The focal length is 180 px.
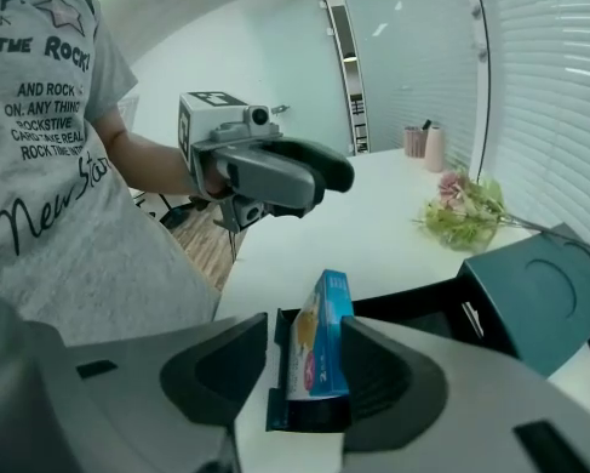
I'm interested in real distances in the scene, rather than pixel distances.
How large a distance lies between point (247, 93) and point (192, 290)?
228.6 cm

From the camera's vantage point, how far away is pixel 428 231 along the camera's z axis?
0.962ft

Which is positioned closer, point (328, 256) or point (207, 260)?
point (328, 256)

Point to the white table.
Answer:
(314, 231)

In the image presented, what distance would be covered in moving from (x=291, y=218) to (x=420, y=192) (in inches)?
13.07

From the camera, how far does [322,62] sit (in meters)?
1.480

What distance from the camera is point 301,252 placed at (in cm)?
35.4

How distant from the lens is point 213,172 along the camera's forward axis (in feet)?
0.529

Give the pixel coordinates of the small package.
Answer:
(321,331)

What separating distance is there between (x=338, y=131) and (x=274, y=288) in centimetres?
218.5

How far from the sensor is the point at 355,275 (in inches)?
11.05

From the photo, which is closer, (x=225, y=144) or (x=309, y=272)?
(x=225, y=144)

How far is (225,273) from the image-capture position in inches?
57.56

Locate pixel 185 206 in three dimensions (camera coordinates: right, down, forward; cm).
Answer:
(-187.6, -48.8, 286.6)

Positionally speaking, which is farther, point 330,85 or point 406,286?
point 330,85

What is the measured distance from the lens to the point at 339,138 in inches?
78.41

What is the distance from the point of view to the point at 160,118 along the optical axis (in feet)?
6.198

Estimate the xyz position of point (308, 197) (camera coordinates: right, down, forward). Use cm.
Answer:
(0.8, -2.5, 11.3)

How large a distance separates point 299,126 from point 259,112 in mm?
2118

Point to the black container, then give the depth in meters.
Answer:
[414, 308], 0.203 meters
